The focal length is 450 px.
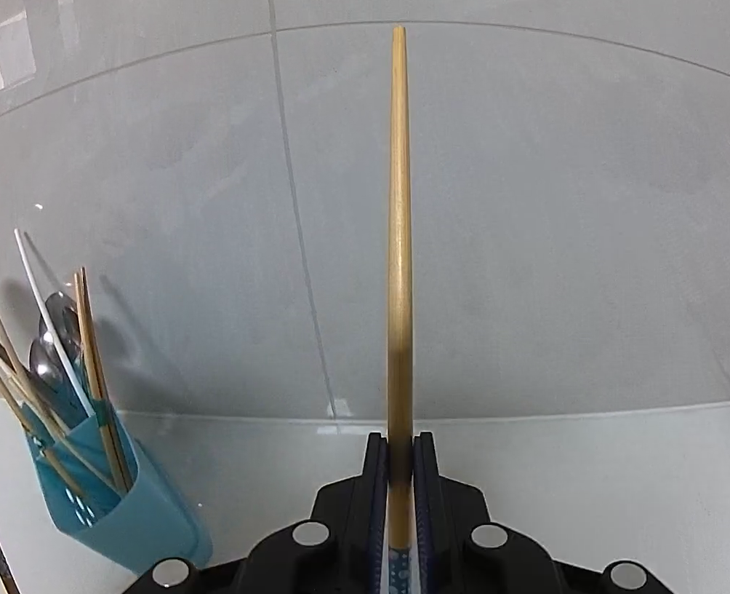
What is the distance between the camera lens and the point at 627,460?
0.353 meters

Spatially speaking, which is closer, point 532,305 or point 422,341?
point 532,305

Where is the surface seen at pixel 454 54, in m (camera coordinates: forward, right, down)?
(0.210, 0.044, -0.130)

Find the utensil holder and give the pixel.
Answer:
[115, 499]

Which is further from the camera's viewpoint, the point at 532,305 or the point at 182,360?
the point at 182,360

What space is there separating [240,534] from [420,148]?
0.331 metres

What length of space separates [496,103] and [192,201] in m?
0.197

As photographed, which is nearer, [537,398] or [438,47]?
[438,47]

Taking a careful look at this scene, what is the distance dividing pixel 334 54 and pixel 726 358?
436 millimetres

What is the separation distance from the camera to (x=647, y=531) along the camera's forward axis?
295 millimetres

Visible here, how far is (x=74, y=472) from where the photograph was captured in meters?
0.272

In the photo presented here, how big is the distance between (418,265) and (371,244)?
35 millimetres

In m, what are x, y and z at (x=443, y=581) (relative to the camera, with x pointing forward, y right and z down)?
(0.062, 0.012, 0.047)

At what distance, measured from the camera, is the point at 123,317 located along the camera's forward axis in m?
0.350

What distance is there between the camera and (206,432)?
16.56 inches

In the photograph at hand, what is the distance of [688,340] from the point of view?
0.326 m

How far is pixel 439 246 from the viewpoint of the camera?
11.44 inches

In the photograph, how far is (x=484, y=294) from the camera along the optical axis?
313mm
